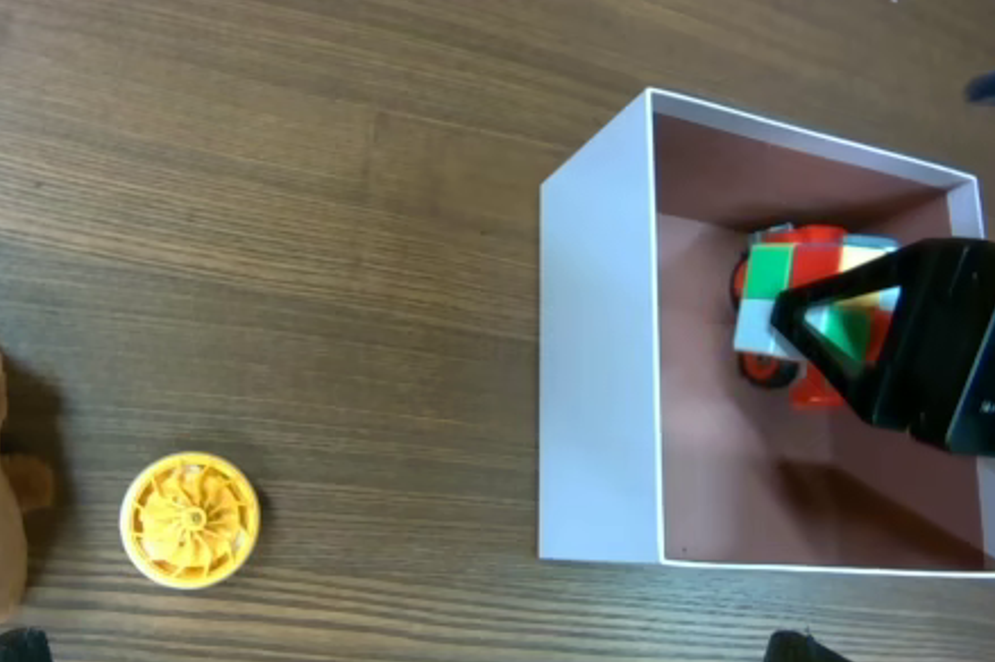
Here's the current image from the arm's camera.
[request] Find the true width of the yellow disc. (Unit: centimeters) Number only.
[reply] 4.9
